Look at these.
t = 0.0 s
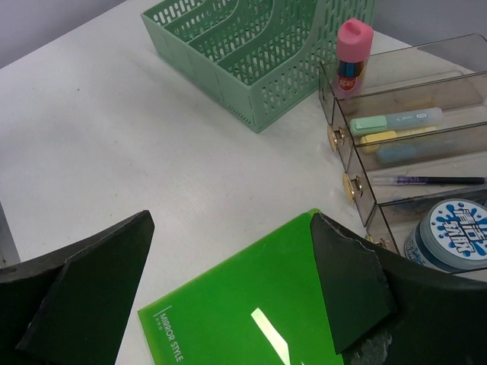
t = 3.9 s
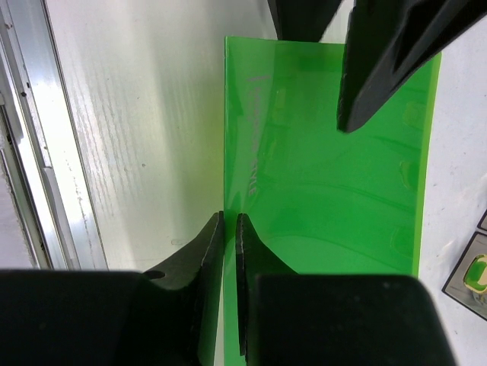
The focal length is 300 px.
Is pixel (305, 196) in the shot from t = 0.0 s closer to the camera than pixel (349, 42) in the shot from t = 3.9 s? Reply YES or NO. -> NO.
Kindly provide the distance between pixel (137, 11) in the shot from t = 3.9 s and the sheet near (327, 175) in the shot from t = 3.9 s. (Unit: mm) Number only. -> 165
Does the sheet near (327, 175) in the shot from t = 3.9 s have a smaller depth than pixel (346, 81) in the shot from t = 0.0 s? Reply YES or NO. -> YES.
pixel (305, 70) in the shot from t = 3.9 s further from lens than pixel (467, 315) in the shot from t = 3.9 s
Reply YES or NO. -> NO.
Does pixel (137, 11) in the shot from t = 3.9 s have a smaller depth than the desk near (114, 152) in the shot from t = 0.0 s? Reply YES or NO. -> YES.
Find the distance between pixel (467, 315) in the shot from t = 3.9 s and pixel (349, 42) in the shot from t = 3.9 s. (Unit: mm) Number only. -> 380
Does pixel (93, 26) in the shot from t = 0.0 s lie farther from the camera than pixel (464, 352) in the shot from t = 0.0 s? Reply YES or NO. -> YES.
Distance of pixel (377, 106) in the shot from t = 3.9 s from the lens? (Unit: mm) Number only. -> 134
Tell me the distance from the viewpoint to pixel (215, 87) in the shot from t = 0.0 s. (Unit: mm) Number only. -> 479
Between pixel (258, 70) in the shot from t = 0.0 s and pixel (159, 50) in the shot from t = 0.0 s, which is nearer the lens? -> pixel (258, 70) in the shot from t = 0.0 s
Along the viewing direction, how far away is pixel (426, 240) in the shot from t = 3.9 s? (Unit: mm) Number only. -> 308
